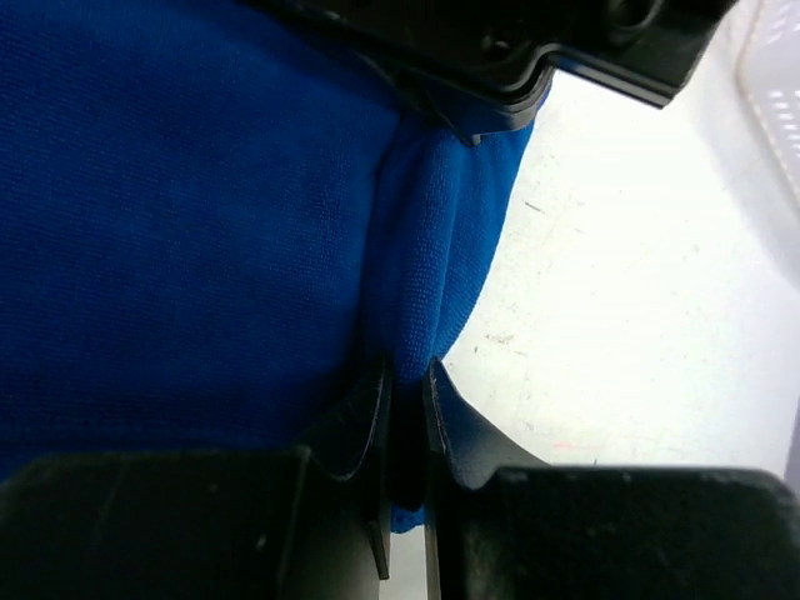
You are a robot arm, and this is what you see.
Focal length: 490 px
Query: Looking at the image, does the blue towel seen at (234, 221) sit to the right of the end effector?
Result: nope
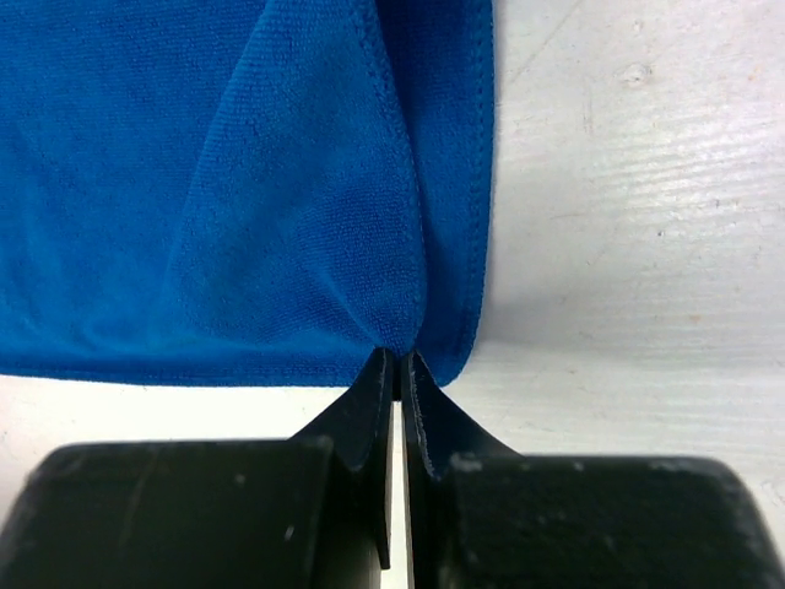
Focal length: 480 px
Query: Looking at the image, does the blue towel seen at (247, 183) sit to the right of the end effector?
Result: nope
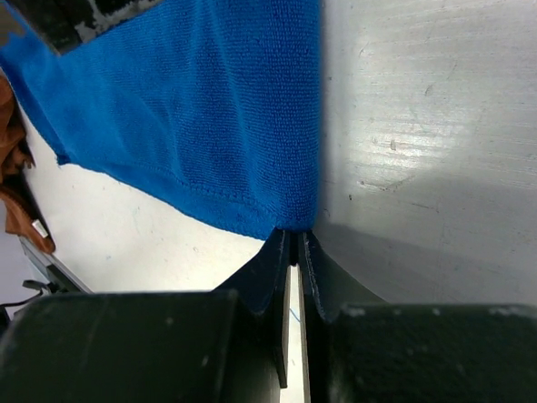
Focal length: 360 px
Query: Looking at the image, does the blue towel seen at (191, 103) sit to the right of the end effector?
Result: nope
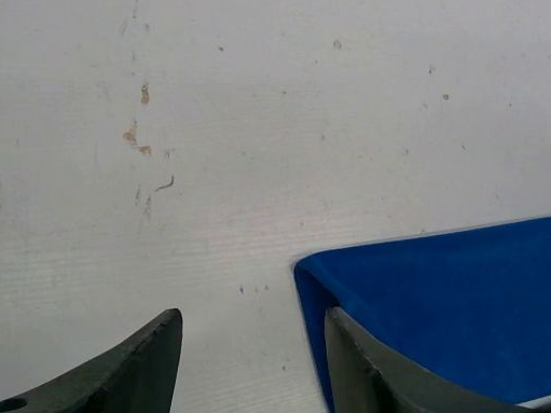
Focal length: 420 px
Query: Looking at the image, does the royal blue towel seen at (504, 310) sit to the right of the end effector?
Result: yep
